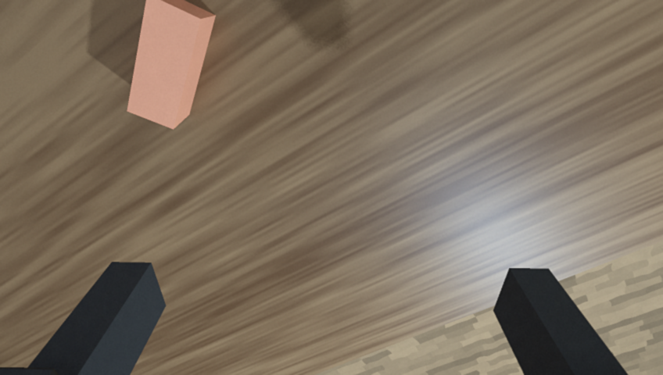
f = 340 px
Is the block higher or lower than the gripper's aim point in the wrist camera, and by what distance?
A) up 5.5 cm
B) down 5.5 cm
A)
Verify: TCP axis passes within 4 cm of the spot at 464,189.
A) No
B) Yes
A)
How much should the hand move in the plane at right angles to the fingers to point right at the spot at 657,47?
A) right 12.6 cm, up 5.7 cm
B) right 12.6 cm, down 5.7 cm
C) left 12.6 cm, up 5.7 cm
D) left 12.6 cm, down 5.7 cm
A)
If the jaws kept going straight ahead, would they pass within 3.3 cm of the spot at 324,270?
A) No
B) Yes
A)
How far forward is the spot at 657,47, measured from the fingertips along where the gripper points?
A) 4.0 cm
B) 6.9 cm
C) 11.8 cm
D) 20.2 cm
B)
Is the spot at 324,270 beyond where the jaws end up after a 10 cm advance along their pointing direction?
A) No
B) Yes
A)
